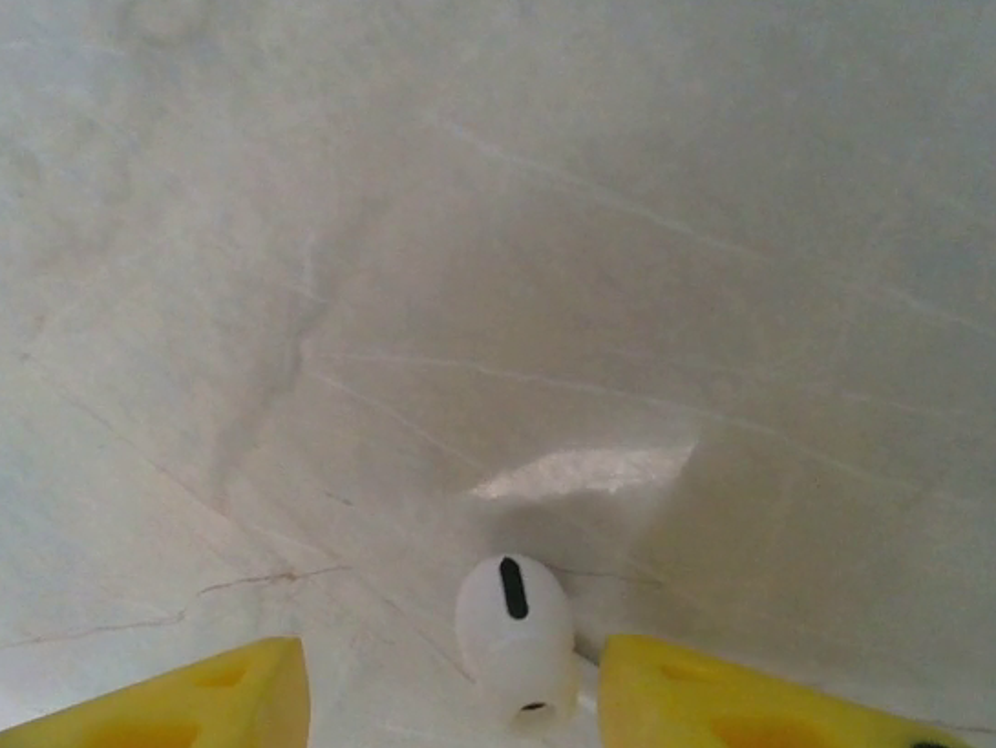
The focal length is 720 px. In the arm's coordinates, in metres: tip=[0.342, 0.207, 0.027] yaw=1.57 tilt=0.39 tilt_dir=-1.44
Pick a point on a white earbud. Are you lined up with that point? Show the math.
White earbud: pixel (516, 633)
Going straight down, the gripper lands at: (458, 658)
Gap right in the image ≈ 0.007 m
Gap up in the image ≈ 0.007 m
Image right, in the arm's axes = (cos(yaw), sin(yaw)) = (cos(1.57), sin(1.57)) = (0.001, 1.000)
Image up, in the arm's axes = (-sin(yaw), cos(yaw)) = (-1.000, 0.001)
Move = gap right · image right + gap up · image up = 0.007 · (0.001, 1.000) + 0.007 · (-1.000, 0.001) = (-0.007, 0.007) m
New position = tip + move = (0.342, 0.207) + (-0.007, 0.007) = (0.335, 0.214) m
Length of the move = √((-0.007)² + 0.007²) = 0.010 m
Lined up (within 0.02 m)? 0.010 < 0.02, so yes
